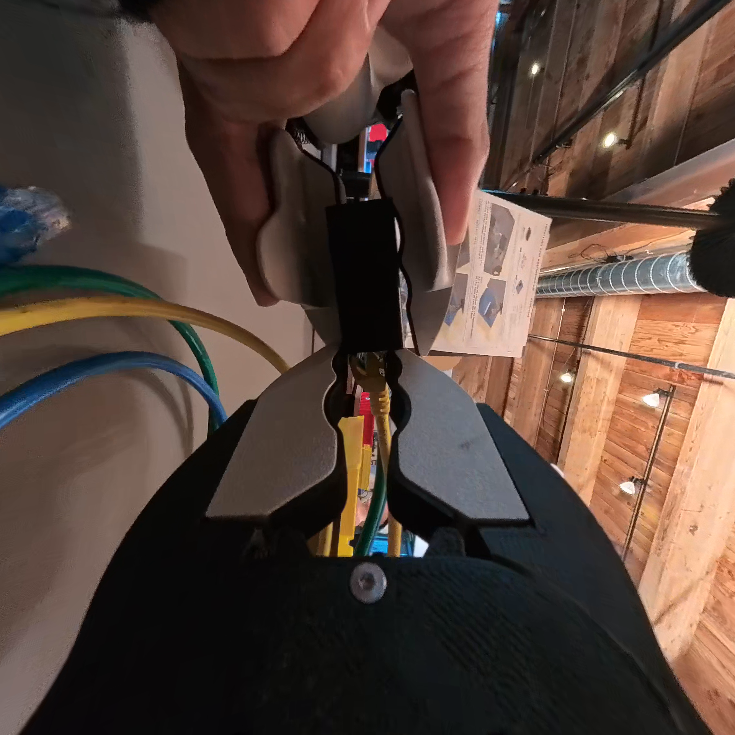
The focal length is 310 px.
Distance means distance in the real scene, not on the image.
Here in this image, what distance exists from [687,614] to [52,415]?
3.79 m

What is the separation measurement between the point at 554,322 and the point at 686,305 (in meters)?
1.69

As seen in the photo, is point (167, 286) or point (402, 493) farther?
point (167, 286)

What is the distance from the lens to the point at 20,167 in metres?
0.09

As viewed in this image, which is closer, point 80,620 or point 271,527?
point 271,527

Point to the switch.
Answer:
(366, 270)

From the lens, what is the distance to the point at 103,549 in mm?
127

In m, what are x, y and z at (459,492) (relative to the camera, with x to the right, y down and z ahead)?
(0.020, 0.028, 0.068)

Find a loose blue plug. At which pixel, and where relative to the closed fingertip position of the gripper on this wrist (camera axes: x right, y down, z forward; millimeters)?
(23, 226), offset (-98, -32, -57)

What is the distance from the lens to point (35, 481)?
0.10 meters

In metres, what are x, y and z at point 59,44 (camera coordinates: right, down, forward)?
(-0.094, -0.099, 0.094)

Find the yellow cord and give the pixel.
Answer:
(159,310)

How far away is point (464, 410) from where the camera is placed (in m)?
0.09

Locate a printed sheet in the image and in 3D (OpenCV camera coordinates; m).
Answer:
(497, 278), at (0.264, -0.181, 0.626)

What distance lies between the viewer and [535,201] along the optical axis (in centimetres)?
86.5

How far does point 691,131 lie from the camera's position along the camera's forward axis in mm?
2687

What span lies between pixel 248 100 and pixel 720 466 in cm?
321.4

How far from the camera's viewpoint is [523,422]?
481.9cm

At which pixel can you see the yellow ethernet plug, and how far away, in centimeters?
(371, 374), 13.1 centimeters

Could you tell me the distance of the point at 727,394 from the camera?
6.520 ft

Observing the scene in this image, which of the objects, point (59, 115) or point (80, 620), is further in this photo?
point (80, 620)

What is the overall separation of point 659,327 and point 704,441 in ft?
4.08
